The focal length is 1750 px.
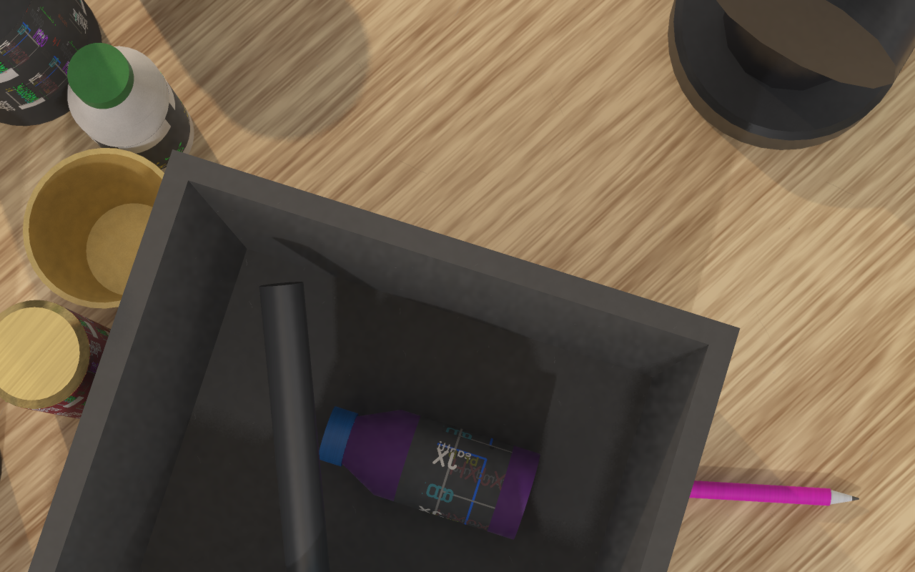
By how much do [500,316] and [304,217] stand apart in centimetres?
17.8

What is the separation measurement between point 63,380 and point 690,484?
0.306 metres

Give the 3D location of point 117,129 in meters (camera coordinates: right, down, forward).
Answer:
(-0.171, -0.079, 0.879)

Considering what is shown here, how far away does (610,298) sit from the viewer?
759 mm

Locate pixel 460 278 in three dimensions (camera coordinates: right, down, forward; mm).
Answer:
(1, -3, 804)

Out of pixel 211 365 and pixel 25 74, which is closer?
pixel 25 74

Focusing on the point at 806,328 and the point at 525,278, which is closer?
the point at 525,278

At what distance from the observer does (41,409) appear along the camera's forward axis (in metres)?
0.849

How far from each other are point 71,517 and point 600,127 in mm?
395

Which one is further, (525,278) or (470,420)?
(470,420)

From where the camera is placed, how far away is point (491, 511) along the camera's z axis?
36.21 inches

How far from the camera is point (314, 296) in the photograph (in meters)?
0.978

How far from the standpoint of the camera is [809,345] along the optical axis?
0.978 m

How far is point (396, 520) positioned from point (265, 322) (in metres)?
0.165

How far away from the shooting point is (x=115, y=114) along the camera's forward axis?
867 mm

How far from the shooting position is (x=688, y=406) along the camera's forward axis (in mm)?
758

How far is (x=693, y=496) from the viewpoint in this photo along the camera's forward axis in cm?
96.0
